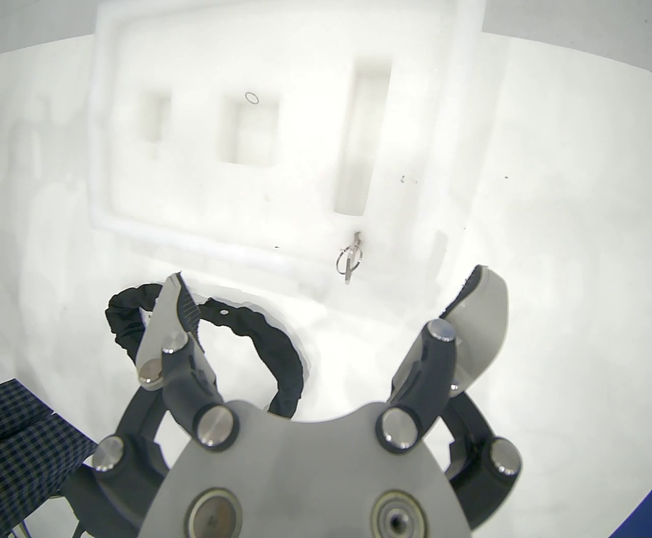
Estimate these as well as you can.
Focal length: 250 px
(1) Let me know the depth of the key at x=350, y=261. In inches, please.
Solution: 6.8
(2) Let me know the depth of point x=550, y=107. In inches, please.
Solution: 5.9
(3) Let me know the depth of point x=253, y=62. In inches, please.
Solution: 6.5
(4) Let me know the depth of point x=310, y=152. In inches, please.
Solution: 6.6
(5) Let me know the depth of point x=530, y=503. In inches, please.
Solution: 7.7
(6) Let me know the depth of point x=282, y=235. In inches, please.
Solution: 7.2
